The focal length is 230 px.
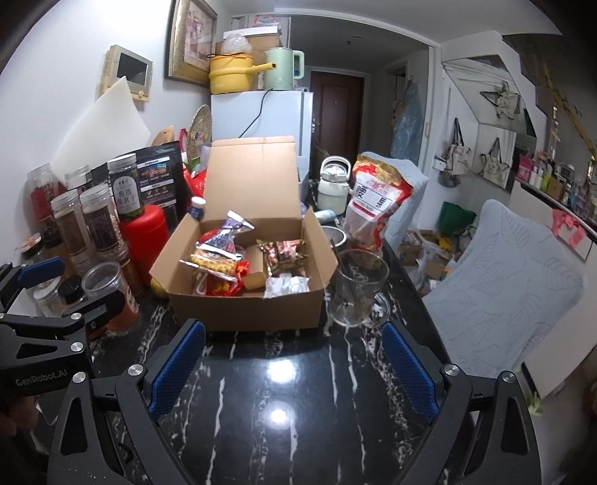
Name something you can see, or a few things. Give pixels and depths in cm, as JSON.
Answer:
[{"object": "tall red-and-white bag", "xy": [377, 209], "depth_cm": 44.4}]

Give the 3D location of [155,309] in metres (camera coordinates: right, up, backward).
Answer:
(-0.267, -0.106, -0.374)

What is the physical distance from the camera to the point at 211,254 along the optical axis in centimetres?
39.9

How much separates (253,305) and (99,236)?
293mm

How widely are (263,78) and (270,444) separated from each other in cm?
140.7

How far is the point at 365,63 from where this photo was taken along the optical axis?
2.322 metres

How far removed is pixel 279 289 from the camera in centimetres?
37.6

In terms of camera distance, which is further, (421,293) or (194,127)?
(421,293)

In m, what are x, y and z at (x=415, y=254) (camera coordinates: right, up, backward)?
(0.975, -0.004, -1.669)

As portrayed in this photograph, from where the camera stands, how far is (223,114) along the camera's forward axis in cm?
96.0

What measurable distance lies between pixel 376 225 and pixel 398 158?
1.902 m

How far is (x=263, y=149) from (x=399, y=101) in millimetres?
2219

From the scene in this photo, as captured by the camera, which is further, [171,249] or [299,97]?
[299,97]

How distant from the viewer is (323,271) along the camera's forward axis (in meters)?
0.346

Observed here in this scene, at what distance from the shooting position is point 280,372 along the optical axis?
0.297 m

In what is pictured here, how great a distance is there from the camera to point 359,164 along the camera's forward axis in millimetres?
488

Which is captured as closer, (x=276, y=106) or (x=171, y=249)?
(x=171, y=249)

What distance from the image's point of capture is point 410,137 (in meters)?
1.770
